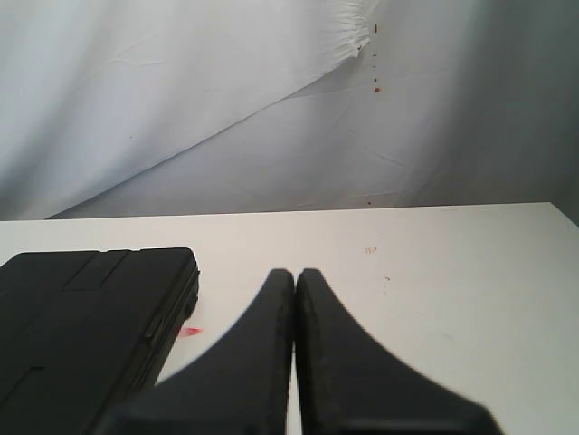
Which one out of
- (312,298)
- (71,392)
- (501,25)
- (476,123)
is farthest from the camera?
(476,123)

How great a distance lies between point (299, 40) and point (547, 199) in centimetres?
61.3

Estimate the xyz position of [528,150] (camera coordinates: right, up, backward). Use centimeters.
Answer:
(48.1, 9.7, -90.1)

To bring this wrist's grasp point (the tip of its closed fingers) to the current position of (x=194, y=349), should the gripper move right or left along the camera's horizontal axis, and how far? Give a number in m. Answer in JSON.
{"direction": "left", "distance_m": 0.095}

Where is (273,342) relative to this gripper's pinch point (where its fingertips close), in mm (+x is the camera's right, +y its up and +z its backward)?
(-4, 9, 42)

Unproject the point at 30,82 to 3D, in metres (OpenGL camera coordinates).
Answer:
(-0.491, 0.223, -0.857)

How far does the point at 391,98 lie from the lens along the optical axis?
34.21 inches

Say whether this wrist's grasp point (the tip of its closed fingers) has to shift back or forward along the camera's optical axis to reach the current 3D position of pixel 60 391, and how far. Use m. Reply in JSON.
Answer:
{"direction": "forward", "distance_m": 0.207}

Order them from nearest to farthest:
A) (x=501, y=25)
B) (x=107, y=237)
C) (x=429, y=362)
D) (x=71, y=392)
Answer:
(x=71, y=392) → (x=429, y=362) → (x=107, y=237) → (x=501, y=25)

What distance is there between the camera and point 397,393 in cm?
6.0

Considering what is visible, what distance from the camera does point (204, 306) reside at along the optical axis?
1.641 feet

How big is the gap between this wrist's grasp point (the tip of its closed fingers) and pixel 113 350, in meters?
0.299

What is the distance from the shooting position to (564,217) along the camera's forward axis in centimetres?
63.5

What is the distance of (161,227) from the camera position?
684mm

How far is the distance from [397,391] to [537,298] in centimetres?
49.0

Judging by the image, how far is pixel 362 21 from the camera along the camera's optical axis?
2.635ft

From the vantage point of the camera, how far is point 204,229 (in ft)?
2.196

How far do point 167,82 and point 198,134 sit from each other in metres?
0.115

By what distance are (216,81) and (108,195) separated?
35.5cm

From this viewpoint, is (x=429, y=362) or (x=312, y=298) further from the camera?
(x=429, y=362)

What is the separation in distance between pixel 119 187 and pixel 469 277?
0.736m

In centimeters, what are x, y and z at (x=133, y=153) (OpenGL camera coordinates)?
(-32.1, 9.5, -92.6)

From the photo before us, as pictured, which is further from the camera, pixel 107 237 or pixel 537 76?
pixel 537 76

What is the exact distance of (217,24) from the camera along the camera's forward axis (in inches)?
31.99

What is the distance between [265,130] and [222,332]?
1.712ft

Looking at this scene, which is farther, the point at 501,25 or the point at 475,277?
the point at 501,25

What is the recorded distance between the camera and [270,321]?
3.41 inches
